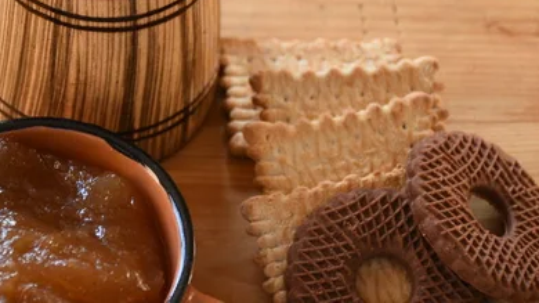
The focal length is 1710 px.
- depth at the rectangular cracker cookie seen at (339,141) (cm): 59.0
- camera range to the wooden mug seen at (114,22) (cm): 52.7
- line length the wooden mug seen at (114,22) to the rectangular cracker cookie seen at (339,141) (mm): 106
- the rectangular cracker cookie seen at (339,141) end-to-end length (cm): 6.8
